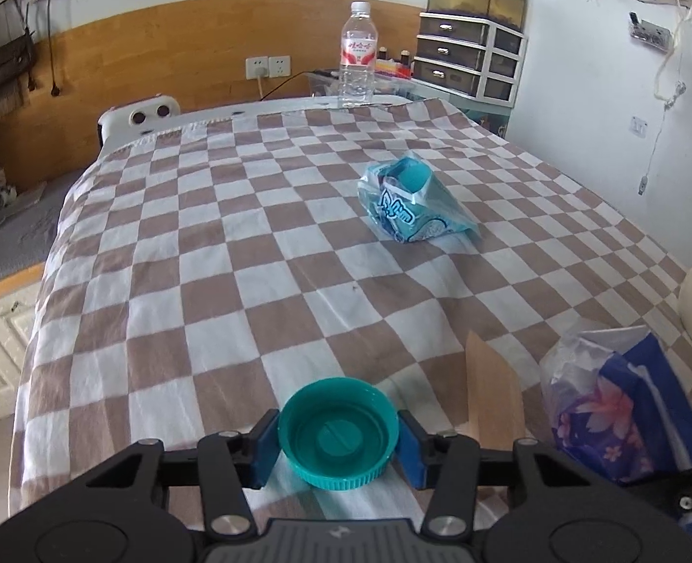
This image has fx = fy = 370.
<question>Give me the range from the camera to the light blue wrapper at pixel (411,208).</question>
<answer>9.7 inches</answer>
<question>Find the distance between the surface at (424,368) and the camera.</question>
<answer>7.3 inches</answer>
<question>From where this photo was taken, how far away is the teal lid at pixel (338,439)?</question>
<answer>5.3 inches</answer>
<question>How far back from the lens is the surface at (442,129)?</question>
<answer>22.9 inches</answer>
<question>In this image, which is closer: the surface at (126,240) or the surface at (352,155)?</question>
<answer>the surface at (126,240)</answer>
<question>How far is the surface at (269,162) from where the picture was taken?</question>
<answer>15.8 inches</answer>
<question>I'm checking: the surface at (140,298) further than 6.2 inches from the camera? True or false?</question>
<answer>true</answer>
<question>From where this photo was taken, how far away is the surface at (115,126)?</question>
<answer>28.8 inches</answer>
